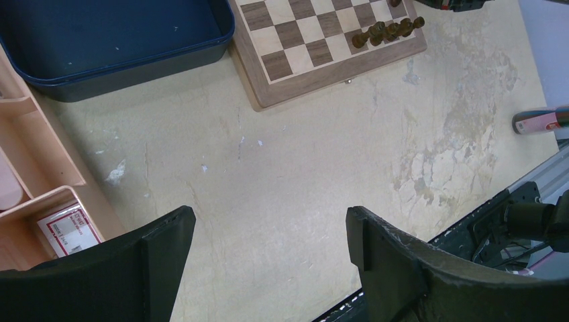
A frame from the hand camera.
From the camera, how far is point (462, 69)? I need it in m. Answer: 0.499 metres, roughly.
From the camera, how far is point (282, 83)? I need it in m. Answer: 0.333 metres, roughly.
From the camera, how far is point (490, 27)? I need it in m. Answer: 0.538 metres, roughly.
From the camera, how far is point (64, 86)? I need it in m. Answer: 0.234 metres, roughly.
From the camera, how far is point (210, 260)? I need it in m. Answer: 0.316 metres, roughly.
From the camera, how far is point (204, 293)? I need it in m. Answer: 0.312 metres, roughly.
